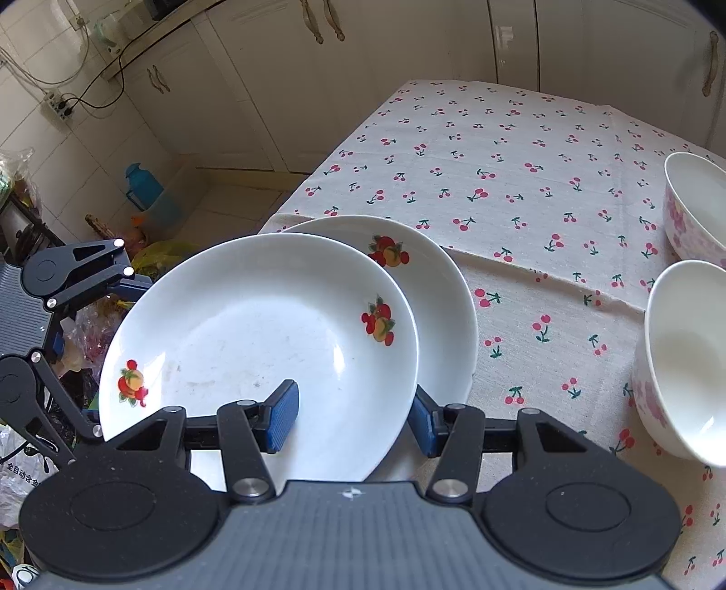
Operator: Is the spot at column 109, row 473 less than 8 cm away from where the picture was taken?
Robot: Yes
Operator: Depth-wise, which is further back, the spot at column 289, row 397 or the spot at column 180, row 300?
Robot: The spot at column 180, row 300 is further away.
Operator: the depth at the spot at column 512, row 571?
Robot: The spot at column 512, row 571 sits about 3.5 cm away.
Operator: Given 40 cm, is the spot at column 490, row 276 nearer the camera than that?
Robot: Yes
